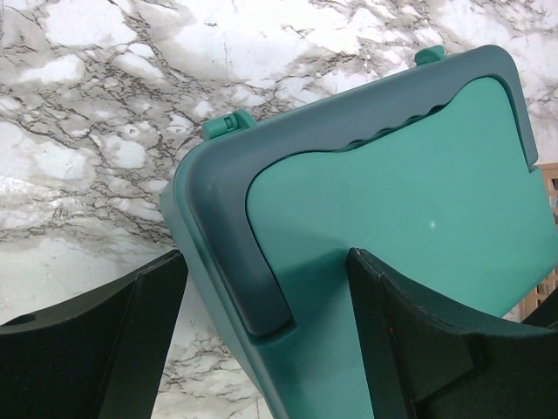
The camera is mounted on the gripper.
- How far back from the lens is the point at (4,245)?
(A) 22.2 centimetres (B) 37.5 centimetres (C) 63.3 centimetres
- A
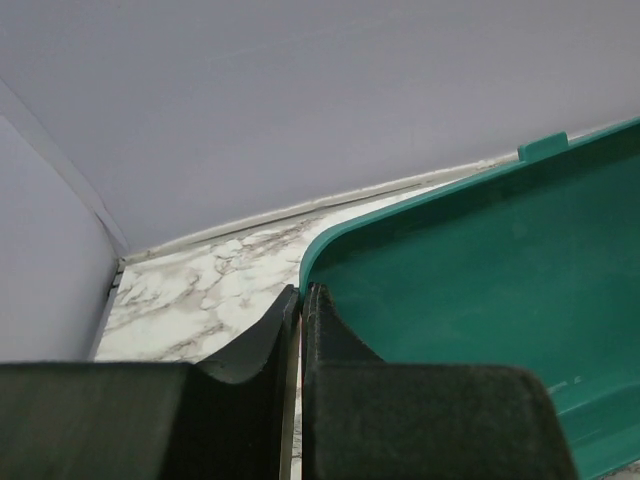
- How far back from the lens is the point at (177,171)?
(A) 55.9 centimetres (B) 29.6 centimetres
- A
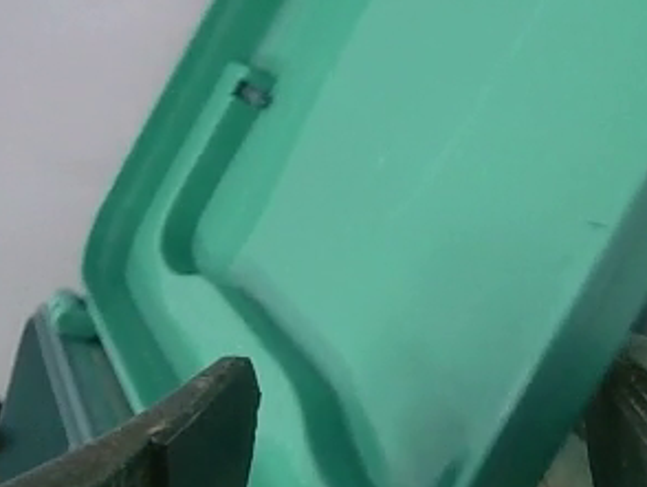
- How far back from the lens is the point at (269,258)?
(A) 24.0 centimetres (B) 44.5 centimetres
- A
